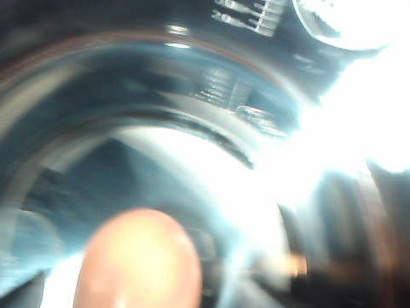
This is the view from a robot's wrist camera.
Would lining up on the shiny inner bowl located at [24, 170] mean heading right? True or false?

False.

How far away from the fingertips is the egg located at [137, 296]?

0.018 m.

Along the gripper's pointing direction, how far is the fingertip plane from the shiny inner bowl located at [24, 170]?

0.056 m.

